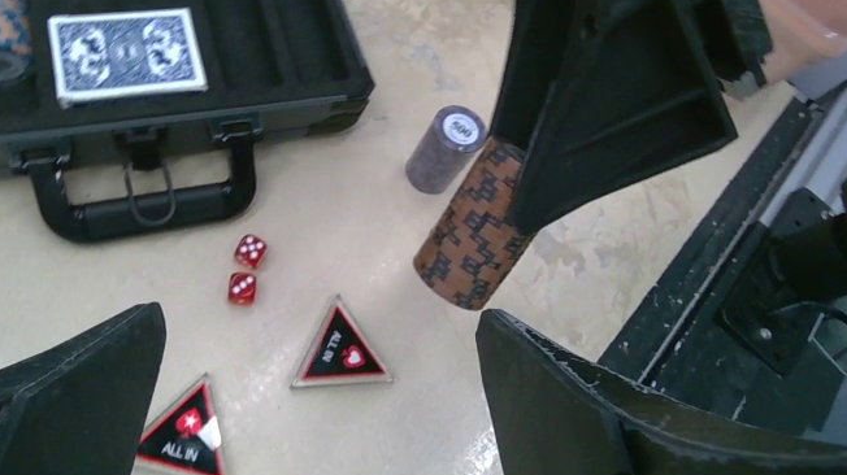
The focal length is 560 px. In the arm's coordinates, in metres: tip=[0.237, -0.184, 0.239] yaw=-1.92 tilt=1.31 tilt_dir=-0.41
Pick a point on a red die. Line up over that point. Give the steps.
Red die: at (250, 251)
Going straight down, the gripper lands at: (258, 426)
Error right in the image ≈ -0.015 m
Error up in the image ≈ 0.109 m
Image right, in the arm's axes = (cos(yaw), sin(yaw)) = (cos(-1.92), sin(-1.92)) = (-0.342, -0.940)
Image up, in the arm's axes = (-sin(yaw), cos(yaw)) = (0.940, -0.342)
Move = error right × image right + error up × image up = -0.015 × (-0.342, -0.940) + 0.109 × (0.940, -0.342) = (0.108, -0.023) m
New position = tip + move = (0.237, -0.184) + (0.108, -0.023) = (0.345, -0.207) m
Distance to move = √(0.108² + (-0.023)²) = 0.110 m
Lined up already (within 0.02 m)? 0.110 ≥ 0.02, so no
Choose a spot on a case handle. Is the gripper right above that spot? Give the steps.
Case handle: at (177, 208)
Going straight down, the gripper lands at: (258, 426)
Error right in the image ≈ -0.065 m
Error up in the image ≈ 0.133 m
Image right, in the arm's axes = (cos(yaw), sin(yaw)) = (cos(-1.92), sin(-1.92)) = (-0.342, -0.940)
Image up, in the arm's axes = (-sin(yaw), cos(yaw)) = (0.940, -0.342)
Move = error right × image right + error up × image up = -0.065 × (-0.342, -0.940) + 0.133 × (0.940, -0.342) = (0.147, 0.016) m
New position = tip + move = (0.237, -0.184) + (0.147, 0.016) = (0.384, -0.168) m
Distance to move = √(0.147² + 0.016²) = 0.148 m
Lined up (within 0.02 m)? 0.148 ≥ 0.02, so no
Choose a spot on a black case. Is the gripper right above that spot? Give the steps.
Black case: at (292, 85)
Going straight down, the gripper lands at: (258, 426)
Error right in the image ≈ 0.003 m
Error up in the image ≈ 0.222 m
Image right, in the arm's axes = (cos(yaw), sin(yaw)) = (cos(-1.92), sin(-1.92)) = (-0.342, -0.940)
Image up, in the arm's axes = (-sin(yaw), cos(yaw)) = (0.940, -0.342)
Move = error right × image right + error up × image up = 0.003 × (-0.342, -0.940) + 0.222 × (0.940, -0.342) = (0.208, -0.079) m
New position = tip + move = (0.237, -0.184) + (0.208, -0.079) = (0.445, -0.263) m
Distance to move = √(0.208² + (-0.079)²) = 0.222 m
Lined up (within 0.02 m)? 0.222 ≥ 0.02, so no
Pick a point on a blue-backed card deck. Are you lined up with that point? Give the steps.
Blue-backed card deck: at (124, 52)
Going straight down, the gripper lands at: (258, 426)
Error right in the image ≈ -0.108 m
Error up in the image ≈ 0.221 m
Image right, in the arm's axes = (cos(yaw), sin(yaw)) = (cos(-1.92), sin(-1.92)) = (-0.342, -0.940)
Image up, in the arm's axes = (-sin(yaw), cos(yaw)) = (0.940, -0.342)
Move = error right × image right + error up × image up = -0.108 × (-0.342, -0.940) + 0.221 × (0.940, -0.342) = (0.245, 0.026) m
New position = tip + move = (0.237, -0.184) + (0.245, 0.026) = (0.482, -0.158) m
Distance to move = √(0.245² + 0.026²) = 0.246 m
Lined up (within 0.02 m)? 0.246 ≥ 0.02, so no
